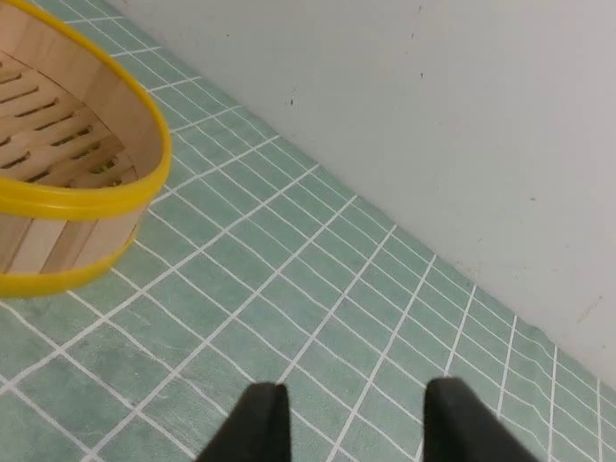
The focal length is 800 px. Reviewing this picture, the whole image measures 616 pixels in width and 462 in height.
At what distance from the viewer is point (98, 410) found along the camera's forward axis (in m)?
0.38

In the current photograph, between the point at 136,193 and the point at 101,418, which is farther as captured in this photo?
the point at 136,193

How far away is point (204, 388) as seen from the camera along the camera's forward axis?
0.44 meters

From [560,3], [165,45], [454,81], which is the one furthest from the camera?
[165,45]

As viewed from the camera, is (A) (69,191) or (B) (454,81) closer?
(A) (69,191)

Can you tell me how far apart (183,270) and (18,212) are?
6.02 inches

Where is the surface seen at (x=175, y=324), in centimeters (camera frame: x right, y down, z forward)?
(-7.6, 5.4, 46.7)

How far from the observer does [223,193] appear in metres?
0.63

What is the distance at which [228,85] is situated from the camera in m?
0.80

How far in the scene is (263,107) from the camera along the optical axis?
79.4 centimetres

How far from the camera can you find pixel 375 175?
0.78 meters

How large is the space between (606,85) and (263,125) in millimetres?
316

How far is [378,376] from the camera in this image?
0.54 m

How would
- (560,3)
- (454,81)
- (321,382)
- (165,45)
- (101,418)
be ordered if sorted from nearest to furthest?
(101,418)
(321,382)
(560,3)
(454,81)
(165,45)

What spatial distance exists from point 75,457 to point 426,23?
1.655 ft

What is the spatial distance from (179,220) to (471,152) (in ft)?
1.00

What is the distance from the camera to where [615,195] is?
2.313 ft

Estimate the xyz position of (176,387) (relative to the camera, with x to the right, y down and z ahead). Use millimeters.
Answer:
(-69, 83, 425)

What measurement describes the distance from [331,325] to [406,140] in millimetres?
259

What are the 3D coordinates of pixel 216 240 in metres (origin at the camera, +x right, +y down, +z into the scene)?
(-0.064, 0.007, 0.565)

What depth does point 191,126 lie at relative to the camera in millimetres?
691

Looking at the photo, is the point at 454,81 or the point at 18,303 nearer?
the point at 18,303

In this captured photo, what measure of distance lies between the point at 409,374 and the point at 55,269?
266 millimetres
